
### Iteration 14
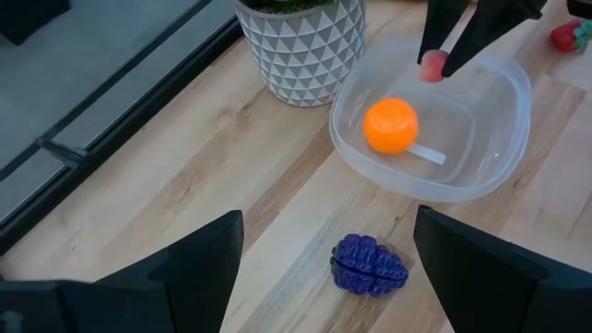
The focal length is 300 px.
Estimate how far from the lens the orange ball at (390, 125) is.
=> 281 millimetres.
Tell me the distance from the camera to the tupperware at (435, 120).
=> 328 millimetres.

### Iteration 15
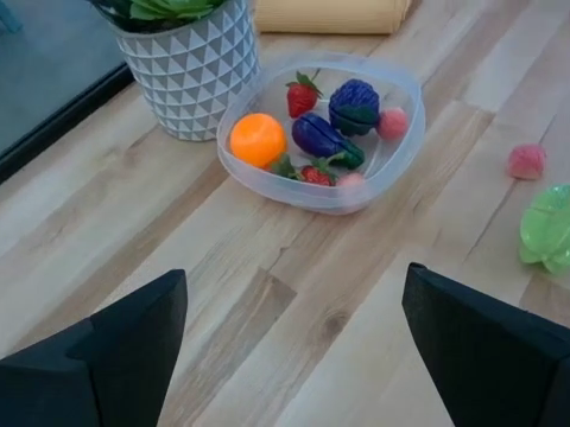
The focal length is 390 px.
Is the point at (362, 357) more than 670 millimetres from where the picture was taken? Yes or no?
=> No.
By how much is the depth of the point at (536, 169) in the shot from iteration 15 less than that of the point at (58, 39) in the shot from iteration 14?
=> 1783 millimetres.
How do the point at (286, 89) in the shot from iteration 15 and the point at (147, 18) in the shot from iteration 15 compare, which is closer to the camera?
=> The point at (147, 18) in the shot from iteration 15.
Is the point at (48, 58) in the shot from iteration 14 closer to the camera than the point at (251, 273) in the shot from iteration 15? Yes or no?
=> No.
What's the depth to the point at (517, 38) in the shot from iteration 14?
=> 359 millimetres.
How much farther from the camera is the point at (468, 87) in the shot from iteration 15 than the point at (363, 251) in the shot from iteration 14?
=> 173 millimetres.
